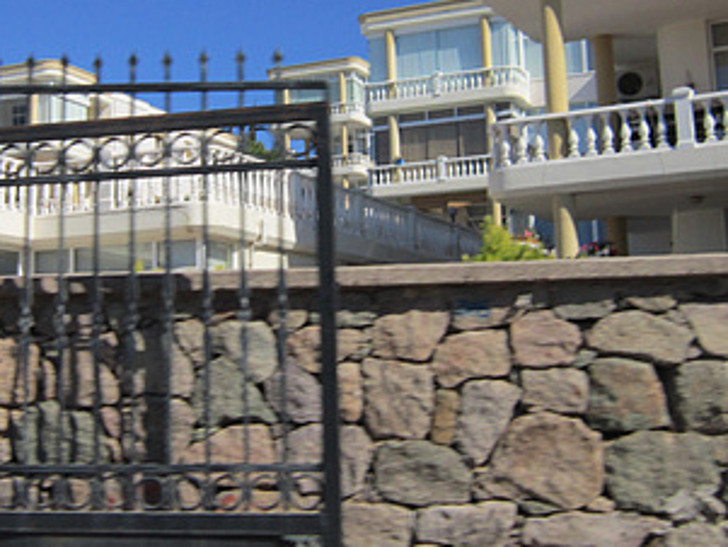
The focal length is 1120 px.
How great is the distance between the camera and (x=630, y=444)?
539 centimetres

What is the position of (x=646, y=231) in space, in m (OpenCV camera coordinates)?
(4.82, -0.76, 20.03)

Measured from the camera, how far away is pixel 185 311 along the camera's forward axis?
5.70 meters

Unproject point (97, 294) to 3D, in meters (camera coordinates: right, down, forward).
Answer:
(-1.26, 0.10, 5.22)

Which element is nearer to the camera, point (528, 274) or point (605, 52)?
point (528, 274)

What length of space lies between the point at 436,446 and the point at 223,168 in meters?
1.69

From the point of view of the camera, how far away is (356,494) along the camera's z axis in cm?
554

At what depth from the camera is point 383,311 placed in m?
5.66

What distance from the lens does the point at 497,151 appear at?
16269mm

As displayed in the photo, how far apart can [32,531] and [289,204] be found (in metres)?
9.13

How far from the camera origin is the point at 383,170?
38.8 metres

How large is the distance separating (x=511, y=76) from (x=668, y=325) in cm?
3719

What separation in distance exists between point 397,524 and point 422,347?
842 mm

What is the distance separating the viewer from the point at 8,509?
5.09 metres

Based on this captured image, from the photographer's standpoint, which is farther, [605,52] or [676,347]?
[605,52]

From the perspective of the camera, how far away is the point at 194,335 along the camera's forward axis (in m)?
5.71

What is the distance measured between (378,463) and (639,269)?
154 centimetres

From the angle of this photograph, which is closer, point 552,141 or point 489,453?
point 489,453

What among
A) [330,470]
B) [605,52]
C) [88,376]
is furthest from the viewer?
[605,52]

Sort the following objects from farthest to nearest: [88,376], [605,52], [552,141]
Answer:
[605,52], [552,141], [88,376]

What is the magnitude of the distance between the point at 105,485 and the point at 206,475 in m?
0.56

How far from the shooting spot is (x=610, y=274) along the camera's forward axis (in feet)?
18.0

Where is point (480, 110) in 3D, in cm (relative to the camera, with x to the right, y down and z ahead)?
(422, -602, 4152)
